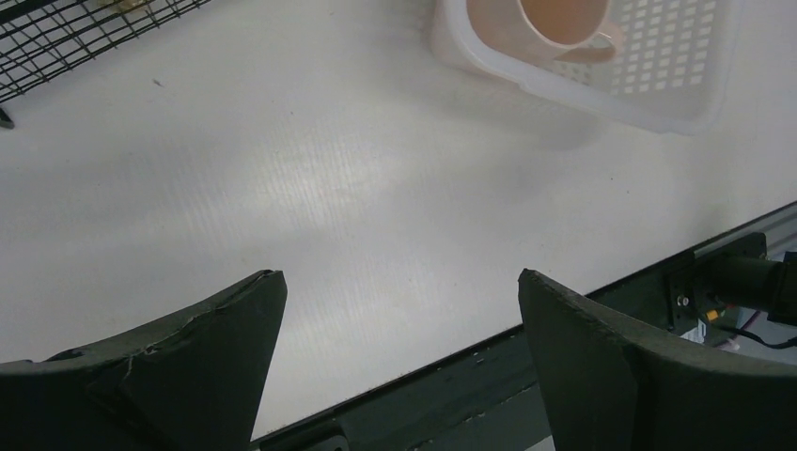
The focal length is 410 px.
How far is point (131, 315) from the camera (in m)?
0.28
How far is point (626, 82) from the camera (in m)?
0.39
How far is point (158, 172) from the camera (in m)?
0.28
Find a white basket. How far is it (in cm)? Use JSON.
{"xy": [657, 89], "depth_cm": 36.7}
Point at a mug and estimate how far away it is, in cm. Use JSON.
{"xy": [566, 30], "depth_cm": 29.6}
